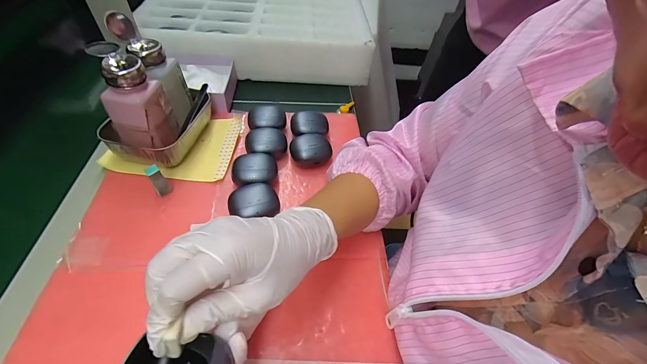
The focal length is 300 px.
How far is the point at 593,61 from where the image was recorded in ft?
0.59

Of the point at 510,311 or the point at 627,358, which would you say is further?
the point at 510,311

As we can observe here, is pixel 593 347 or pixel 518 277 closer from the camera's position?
pixel 593 347

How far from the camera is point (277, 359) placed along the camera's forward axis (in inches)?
10.36

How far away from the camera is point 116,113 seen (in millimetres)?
332

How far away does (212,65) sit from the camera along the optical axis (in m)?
0.53

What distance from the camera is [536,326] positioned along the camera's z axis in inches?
7.34

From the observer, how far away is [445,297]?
207 millimetres

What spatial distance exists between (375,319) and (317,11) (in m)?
0.57

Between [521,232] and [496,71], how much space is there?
0.403 ft

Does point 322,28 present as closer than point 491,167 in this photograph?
No

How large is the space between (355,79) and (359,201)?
0.34 m

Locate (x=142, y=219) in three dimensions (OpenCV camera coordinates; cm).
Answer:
(-21.0, 4.3, 34.4)

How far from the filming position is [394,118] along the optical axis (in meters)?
1.59

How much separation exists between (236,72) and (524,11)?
19.35 inches

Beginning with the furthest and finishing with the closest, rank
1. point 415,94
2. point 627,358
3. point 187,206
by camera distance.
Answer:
point 415,94
point 187,206
point 627,358

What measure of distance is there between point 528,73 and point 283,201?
277 millimetres

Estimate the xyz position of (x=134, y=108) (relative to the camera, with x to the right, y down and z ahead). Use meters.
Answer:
(-0.207, -0.081, 0.324)

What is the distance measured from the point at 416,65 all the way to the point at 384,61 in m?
0.19

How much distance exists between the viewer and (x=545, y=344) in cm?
17.2

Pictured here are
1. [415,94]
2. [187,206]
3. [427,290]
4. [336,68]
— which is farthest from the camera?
[415,94]

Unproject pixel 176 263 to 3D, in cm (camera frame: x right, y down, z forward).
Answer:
(-9.2, 5.1, 18.6)

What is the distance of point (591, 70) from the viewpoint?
0.18 meters
